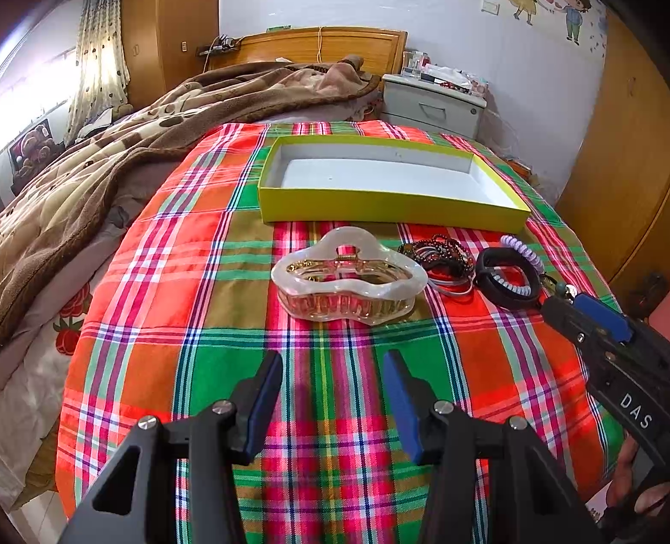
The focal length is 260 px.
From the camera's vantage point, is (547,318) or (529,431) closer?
(529,431)

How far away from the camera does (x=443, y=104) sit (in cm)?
77.2

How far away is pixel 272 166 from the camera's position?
0.860 ft

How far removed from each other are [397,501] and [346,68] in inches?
44.87

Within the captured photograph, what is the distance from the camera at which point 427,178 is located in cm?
30.3

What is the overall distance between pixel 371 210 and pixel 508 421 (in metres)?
0.195

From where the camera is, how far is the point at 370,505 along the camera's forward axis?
0.089 metres

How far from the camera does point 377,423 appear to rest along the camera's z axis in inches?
4.73

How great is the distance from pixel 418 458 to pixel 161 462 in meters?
0.077

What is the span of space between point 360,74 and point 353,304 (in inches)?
42.90

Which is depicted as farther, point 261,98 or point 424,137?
point 261,98

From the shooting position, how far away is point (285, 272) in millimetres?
150

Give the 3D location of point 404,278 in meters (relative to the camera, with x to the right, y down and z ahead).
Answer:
(0.042, 0.004, 0.153)

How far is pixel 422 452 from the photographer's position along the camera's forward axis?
0.197ft

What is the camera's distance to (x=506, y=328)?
161 mm

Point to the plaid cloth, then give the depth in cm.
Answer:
(207,294), 17.0 cm

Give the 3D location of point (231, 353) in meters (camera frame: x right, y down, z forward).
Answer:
(-0.061, 0.048, 0.141)

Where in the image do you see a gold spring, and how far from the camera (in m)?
(347,257), 0.162 m

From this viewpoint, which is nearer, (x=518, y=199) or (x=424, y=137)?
(x=518, y=199)
